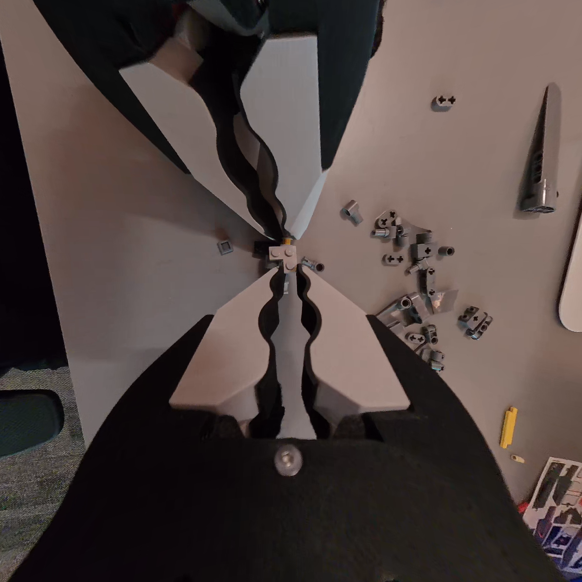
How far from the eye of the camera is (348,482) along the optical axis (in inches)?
1.82

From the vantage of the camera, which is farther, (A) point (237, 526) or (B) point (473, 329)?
(B) point (473, 329)

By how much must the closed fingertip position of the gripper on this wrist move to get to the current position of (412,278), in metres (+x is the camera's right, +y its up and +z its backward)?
(0.093, -0.005, -0.035)

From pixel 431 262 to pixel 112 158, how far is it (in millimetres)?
222

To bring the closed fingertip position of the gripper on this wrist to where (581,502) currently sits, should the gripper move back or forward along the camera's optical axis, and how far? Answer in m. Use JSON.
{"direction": "forward", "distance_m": 0.132}

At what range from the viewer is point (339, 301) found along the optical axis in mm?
102

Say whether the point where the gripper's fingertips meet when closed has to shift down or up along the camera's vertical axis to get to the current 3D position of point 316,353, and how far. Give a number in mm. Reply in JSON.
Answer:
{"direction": "down", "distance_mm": 35}

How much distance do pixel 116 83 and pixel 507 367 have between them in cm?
32.3

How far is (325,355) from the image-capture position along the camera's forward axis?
0.077m

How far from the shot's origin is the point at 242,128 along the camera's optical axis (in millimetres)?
147

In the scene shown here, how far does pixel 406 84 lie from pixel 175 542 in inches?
9.05

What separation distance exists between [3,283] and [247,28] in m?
0.231

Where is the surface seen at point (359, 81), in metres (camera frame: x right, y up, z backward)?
(0.019, 0.058, -0.068)

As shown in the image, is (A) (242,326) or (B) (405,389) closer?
(B) (405,389)

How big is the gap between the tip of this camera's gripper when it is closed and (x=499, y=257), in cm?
17.4

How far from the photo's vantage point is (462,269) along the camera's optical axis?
19.4cm

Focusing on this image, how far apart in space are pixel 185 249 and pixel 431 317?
0.632 feet

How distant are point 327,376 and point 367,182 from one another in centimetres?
14.4

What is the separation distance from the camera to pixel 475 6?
15.5 centimetres

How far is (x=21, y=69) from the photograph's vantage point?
12.4 cm

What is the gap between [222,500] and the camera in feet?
0.144

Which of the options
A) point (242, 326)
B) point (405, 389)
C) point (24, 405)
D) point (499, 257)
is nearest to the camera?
point (405, 389)

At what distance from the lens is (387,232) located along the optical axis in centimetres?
17.0

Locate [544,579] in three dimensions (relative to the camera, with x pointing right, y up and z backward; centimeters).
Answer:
(4.0, -4.6, -3.9)

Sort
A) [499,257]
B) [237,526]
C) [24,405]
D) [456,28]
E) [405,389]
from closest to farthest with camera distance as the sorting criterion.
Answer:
1. [237,526]
2. [405,389]
3. [456,28]
4. [499,257]
5. [24,405]

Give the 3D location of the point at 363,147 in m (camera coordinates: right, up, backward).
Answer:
(0.048, 0.095, -0.162)

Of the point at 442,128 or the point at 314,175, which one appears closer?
the point at 314,175
